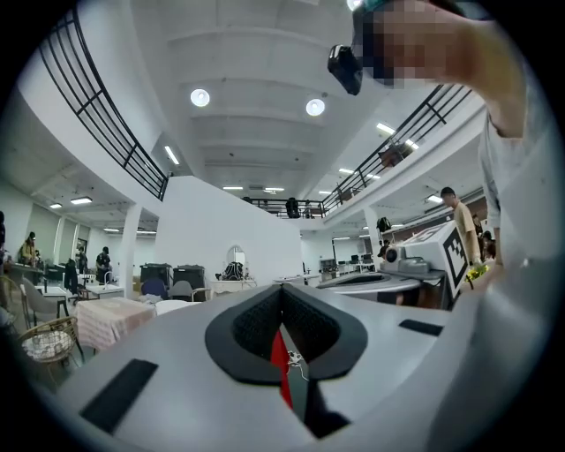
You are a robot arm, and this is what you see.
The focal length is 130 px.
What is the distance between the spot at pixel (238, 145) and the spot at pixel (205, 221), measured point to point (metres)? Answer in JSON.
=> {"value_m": 4.04}
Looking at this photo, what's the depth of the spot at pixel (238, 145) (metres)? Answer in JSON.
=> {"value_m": 5.25}
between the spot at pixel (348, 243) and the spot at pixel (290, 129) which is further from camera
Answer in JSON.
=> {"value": "spot at pixel (348, 243)"}
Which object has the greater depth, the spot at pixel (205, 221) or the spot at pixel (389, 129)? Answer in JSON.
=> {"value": "spot at pixel (389, 129)"}
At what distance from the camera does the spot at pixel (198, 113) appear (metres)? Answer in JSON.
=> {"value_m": 3.50}
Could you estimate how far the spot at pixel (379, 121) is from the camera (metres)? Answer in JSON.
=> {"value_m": 3.53}
